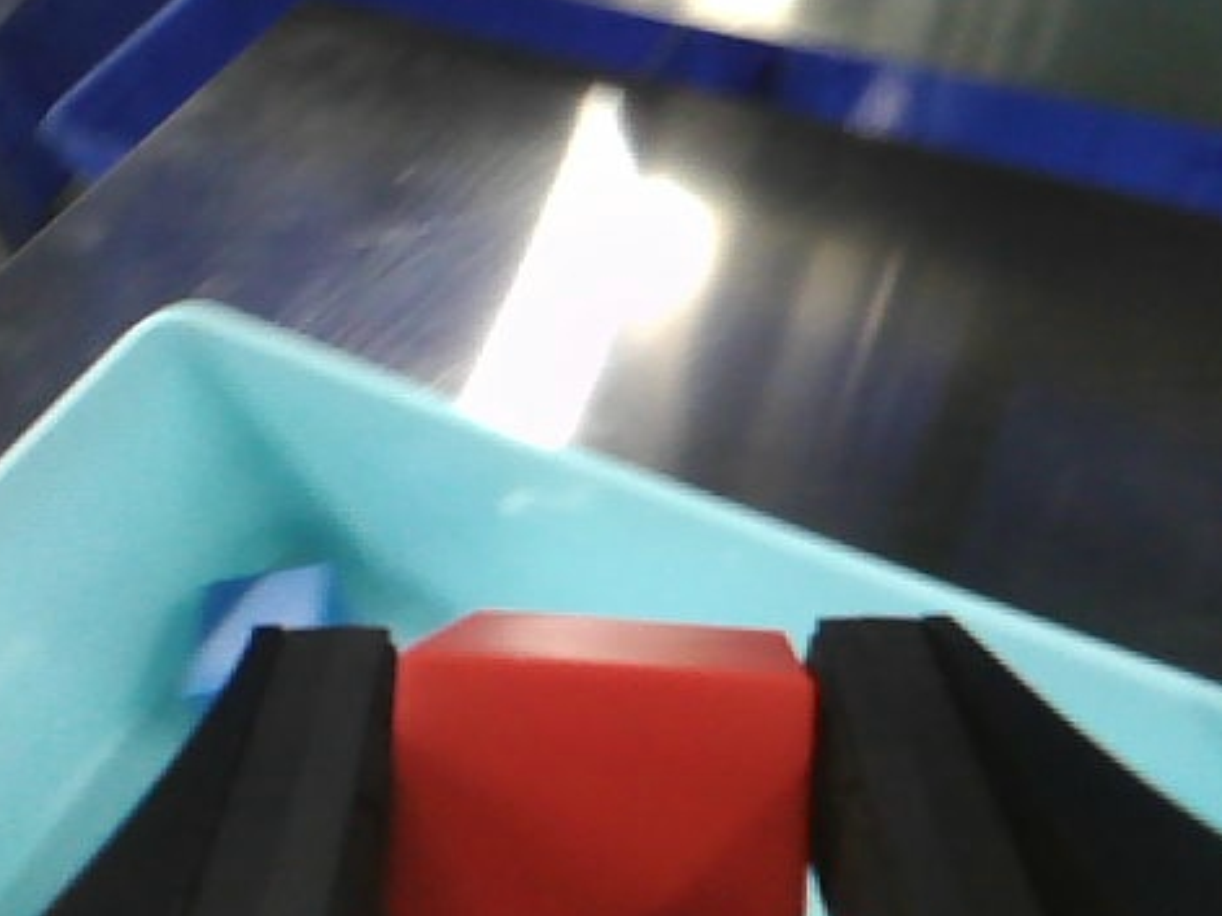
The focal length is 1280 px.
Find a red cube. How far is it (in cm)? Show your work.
Position in the image: (600, 829)
Opposite edges: (396, 816), (805, 833)
Span in pixels = √((805 - 396)² + (833 - 816)²) = 409 px
Actual span ≈ 3.3 cm
Depth = focal length · actual span / span in pixels = 1280 · 3.3 / 409 = 10.3 cm
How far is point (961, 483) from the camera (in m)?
0.41
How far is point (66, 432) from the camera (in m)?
0.31
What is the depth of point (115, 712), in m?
0.35
